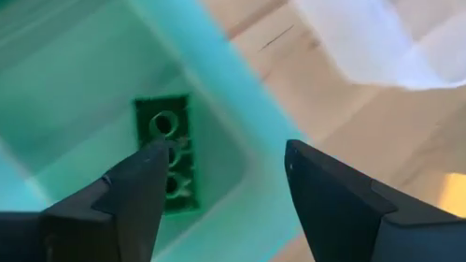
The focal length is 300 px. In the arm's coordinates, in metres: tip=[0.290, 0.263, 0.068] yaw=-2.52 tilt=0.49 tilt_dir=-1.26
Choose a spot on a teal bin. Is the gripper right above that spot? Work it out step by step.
Teal bin: pixel (60, 29)
Going straight down, the gripper lands at: (201, 147)
Gap right in the picture ≈ -0.085 m
Gap up in the picture ≈ 0.068 m
Picture right, in the arm's axes = (cos(yaw), sin(yaw)) = (cos(-2.52), sin(-2.52)) = (-0.813, -0.582)
Picture up, in the arm's axes = (-sin(yaw), cos(yaw)) = (0.582, -0.813)
Move = gap right · picture right + gap up · picture up = -0.085 · (-0.813, -0.582) + 0.068 · (0.582, -0.813) = (0.109, -0.006) m
Goal = tip + move = (0.290, 0.263) + (0.109, -0.006) = (0.399, 0.257) m
Distance to move = √(0.109² + (-0.006)²) = 0.109 m
Lined up (within 0.02 m)? 0.109 ≥ 0.02, so no
